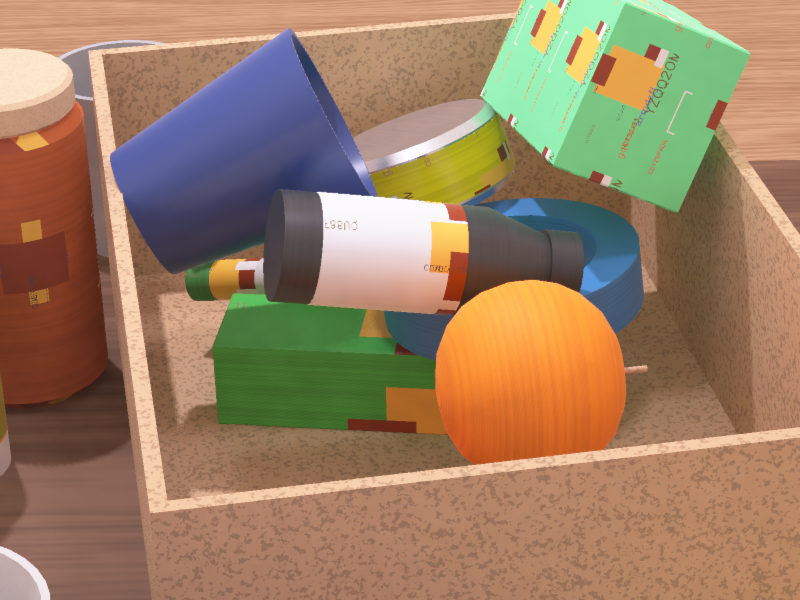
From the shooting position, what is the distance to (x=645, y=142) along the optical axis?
0.929 metres

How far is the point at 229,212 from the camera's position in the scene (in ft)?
3.015

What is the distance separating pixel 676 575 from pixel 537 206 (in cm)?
27.3

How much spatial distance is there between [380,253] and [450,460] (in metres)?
0.123

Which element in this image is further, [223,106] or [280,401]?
[280,401]

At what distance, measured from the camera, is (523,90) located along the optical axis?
3.233 ft

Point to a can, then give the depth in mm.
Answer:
(439, 154), 988 mm

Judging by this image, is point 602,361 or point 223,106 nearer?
point 602,361

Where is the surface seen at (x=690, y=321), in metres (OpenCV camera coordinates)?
(0.131, 0.010, 1.027)

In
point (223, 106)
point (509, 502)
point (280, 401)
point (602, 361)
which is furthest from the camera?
point (280, 401)

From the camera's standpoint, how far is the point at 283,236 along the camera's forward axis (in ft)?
2.850

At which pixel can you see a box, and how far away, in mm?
[616,91], 920 mm

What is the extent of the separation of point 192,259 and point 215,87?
7.1 centimetres

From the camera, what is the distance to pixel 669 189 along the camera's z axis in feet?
3.078

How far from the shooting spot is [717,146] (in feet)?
3.134

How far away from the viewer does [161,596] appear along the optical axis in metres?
0.741

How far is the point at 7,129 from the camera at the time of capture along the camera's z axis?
3.083 ft

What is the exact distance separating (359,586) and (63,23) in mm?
2681

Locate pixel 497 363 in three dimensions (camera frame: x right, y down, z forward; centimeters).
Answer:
(3.5, 2.3, 82.9)
